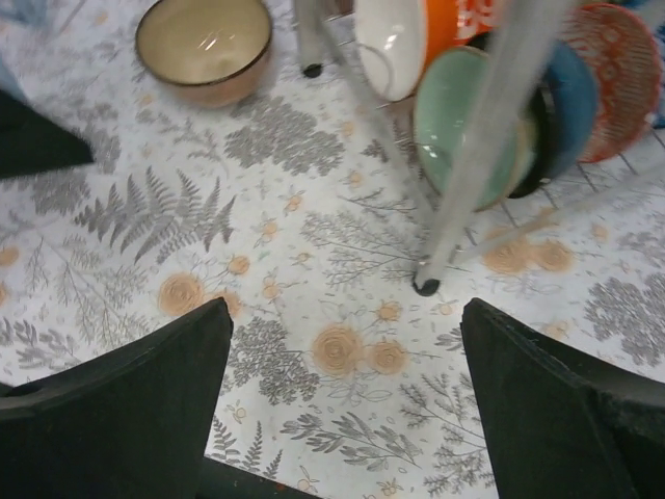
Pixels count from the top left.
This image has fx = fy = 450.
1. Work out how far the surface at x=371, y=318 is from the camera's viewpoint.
The surface at x=371, y=318 has a depth from the camera of 38.0 centimetres.
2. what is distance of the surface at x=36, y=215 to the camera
The distance from the camera to the surface at x=36, y=215 is 44.0 centimetres.
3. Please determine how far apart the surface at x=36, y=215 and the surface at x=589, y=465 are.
The surface at x=36, y=215 and the surface at x=589, y=465 are 49.8 centimetres apart.
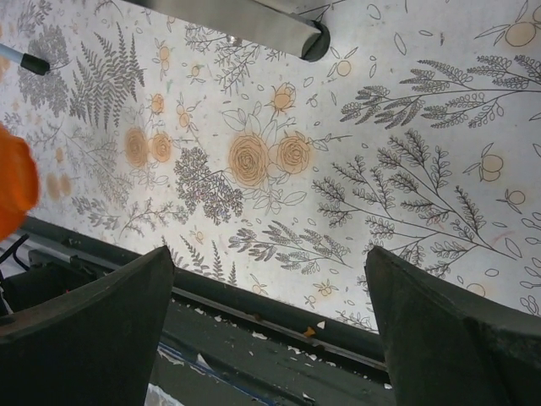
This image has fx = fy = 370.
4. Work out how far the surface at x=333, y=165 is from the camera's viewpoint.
The surface at x=333, y=165 has a depth from the camera of 23.7 centimetres.
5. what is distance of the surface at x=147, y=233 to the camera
The distance from the camera to the surface at x=147, y=233 is 37.8 centimetres.
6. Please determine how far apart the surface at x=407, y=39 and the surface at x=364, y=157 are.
The surface at x=407, y=39 and the surface at x=364, y=157 are 6.8 centimetres apart.
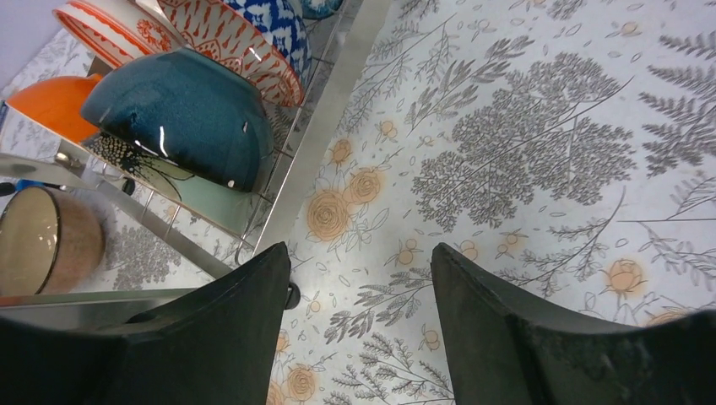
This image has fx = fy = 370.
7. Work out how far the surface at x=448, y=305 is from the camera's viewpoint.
The surface at x=448, y=305 has a depth from the camera of 12.1 centimetres.
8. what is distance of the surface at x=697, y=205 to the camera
The distance from the camera to the surface at x=697, y=205 is 21.0 centimetres.
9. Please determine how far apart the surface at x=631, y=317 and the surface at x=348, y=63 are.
The surface at x=631, y=317 and the surface at x=348, y=63 are 23.8 centimetres apart.
